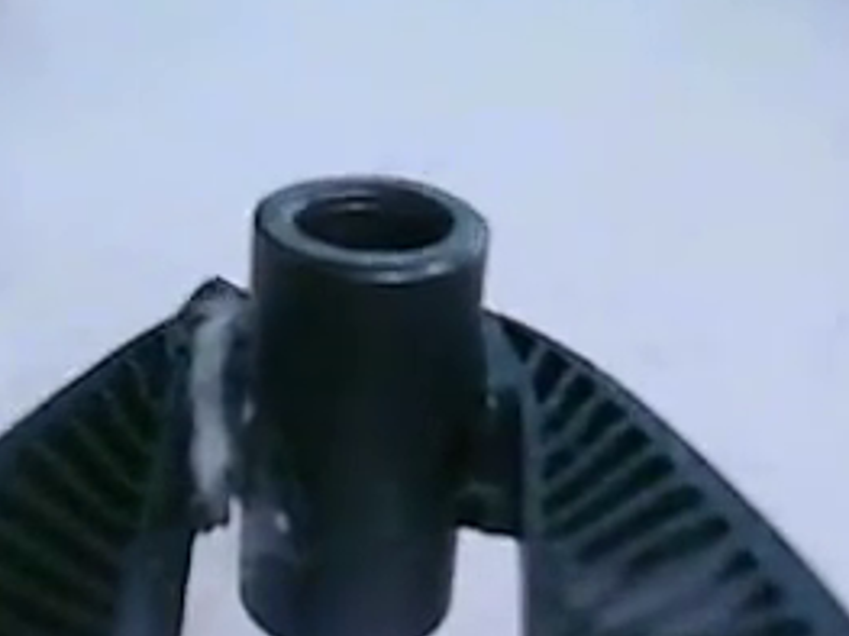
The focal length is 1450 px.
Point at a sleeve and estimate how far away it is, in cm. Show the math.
Location: (363, 430)
Endpoints: (234, 418), (485, 418)
Apparent span = 485 - 234 = 251 px
True span ≈ 2.2 cm
Distance from the camera = focal length × true span / apparent span = 1450 × 2.2 / 251 = 12.7 cm
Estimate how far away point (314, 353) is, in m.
0.120
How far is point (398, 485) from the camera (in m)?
0.123
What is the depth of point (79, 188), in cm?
33.8
